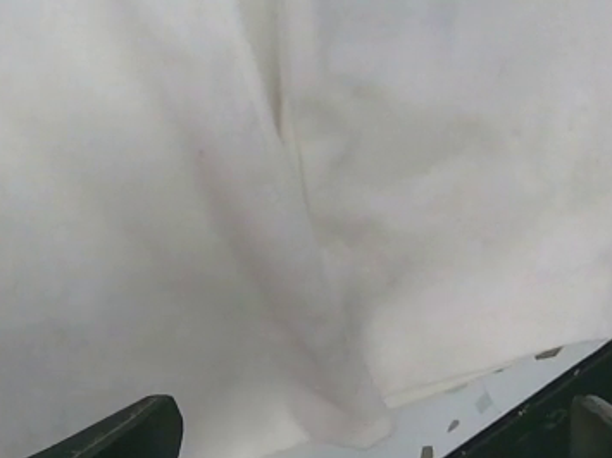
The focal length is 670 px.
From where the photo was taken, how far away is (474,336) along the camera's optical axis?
22.1 centimetres

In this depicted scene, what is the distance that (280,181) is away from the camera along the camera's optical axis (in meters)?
0.195

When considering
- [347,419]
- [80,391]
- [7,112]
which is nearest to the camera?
[7,112]

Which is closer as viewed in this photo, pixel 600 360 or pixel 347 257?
pixel 347 257

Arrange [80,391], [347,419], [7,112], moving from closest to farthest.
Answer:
1. [7,112]
2. [80,391]
3. [347,419]

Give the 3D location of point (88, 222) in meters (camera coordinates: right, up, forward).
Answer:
(-0.056, 0.001, 0.188)

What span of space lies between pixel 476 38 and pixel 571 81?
36 mm

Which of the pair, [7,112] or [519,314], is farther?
[519,314]

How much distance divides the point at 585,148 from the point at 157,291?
0.141 m

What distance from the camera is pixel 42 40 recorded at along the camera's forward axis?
0.573 feet

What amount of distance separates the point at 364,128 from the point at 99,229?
7.7 cm

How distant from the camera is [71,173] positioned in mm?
184

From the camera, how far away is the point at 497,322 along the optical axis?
222 mm

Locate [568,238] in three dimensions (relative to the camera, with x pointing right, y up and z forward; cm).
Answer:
(8.9, -0.3, 22.1)

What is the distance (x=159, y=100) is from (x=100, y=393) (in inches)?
3.33

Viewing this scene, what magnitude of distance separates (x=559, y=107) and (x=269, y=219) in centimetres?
9.8

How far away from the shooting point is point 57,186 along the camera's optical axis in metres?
0.184

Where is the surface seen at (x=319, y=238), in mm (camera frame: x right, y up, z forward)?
(4, -3, 202)

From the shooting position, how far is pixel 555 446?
23.8 centimetres

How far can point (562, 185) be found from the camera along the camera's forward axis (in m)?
0.215

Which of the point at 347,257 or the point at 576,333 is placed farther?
the point at 576,333

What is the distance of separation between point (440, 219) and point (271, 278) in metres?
0.055

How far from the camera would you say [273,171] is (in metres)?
0.194
